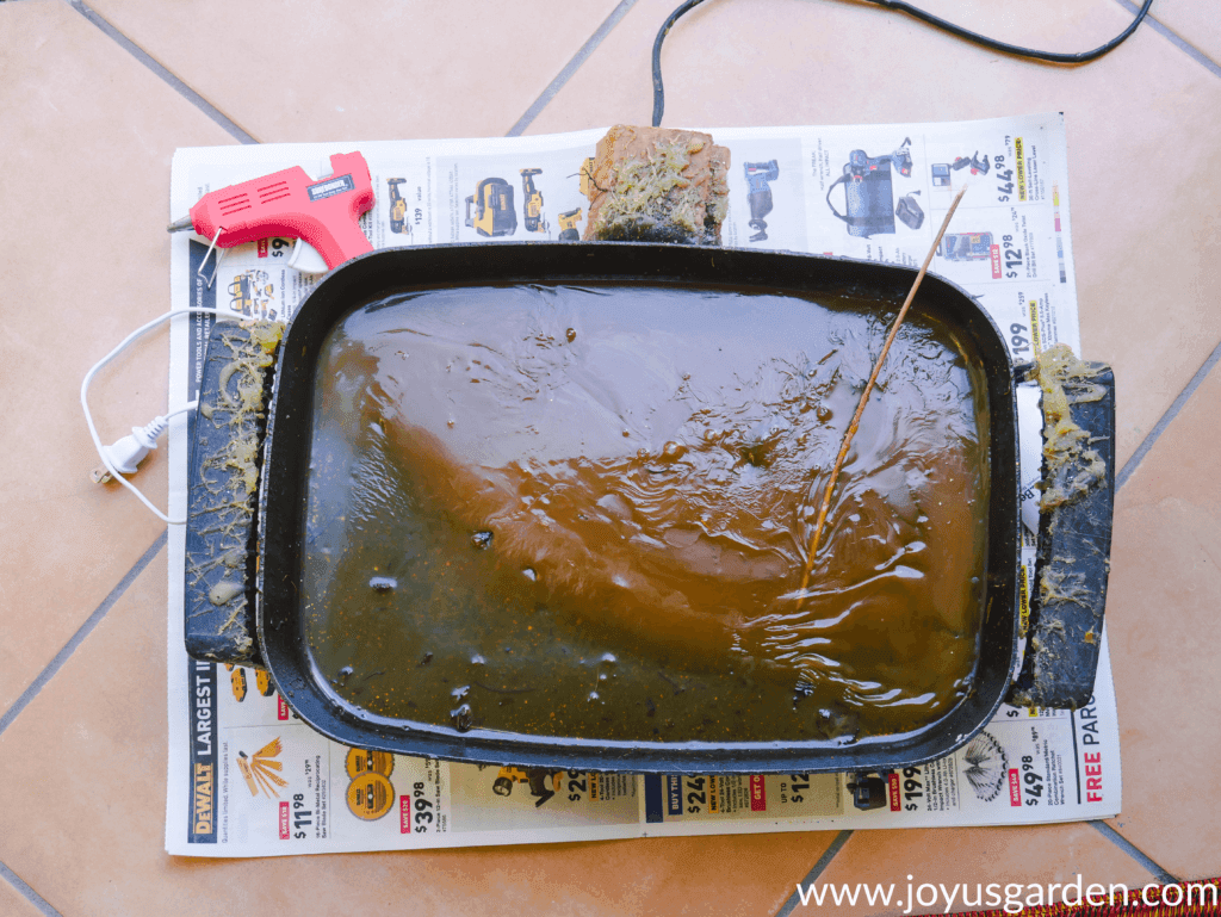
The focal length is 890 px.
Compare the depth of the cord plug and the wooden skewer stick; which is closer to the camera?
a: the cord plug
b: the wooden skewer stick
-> b
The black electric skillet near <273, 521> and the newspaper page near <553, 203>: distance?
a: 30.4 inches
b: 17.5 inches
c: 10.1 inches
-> c
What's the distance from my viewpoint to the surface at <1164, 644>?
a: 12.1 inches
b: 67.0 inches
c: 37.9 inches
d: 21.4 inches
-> d
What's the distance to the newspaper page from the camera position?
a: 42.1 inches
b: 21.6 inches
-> b
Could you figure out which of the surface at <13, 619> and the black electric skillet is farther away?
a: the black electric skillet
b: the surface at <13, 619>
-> b
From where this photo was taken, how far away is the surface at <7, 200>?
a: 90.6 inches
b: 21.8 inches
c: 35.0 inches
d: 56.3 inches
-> b
